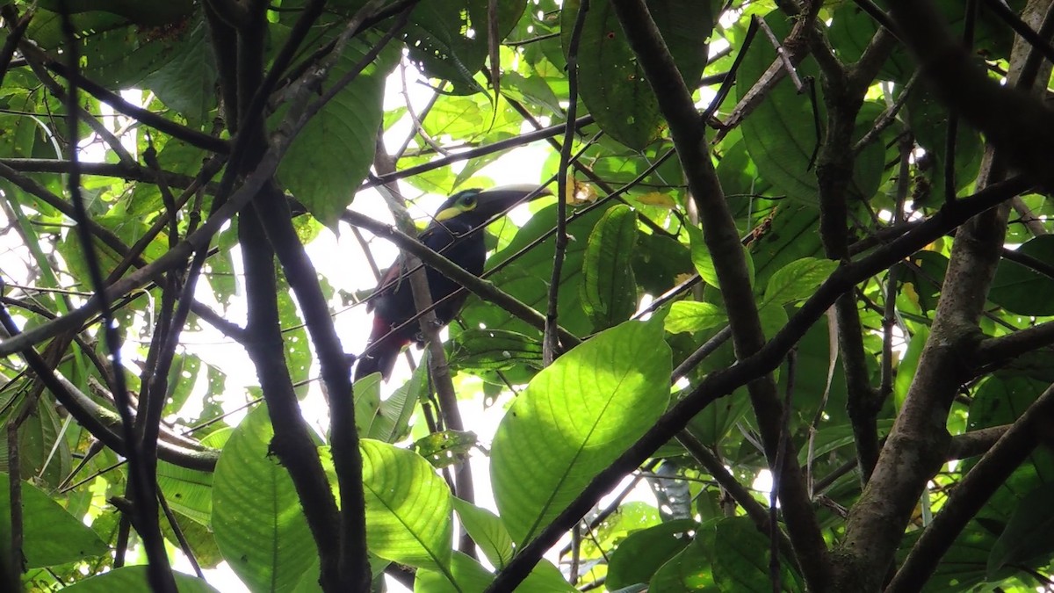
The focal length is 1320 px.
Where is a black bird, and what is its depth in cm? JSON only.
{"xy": [457, 249], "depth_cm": 151.8}
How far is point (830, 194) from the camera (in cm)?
79.0
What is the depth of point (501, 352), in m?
0.89
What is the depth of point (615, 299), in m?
0.86
